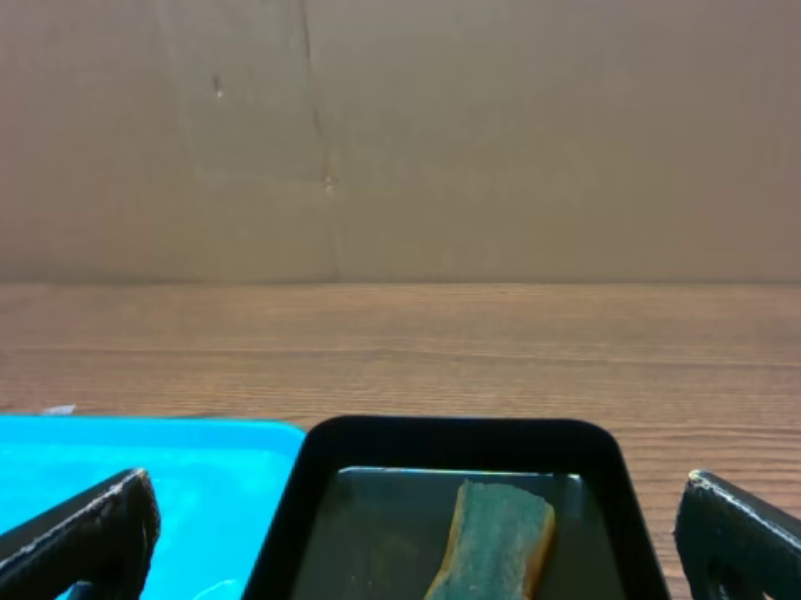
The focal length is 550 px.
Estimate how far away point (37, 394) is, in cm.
47.2
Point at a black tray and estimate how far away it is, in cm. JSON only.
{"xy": [354, 547], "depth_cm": 30.5}
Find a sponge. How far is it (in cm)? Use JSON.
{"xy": [503, 518], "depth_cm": 28.5}
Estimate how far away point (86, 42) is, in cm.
56.6
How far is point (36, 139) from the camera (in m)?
0.624
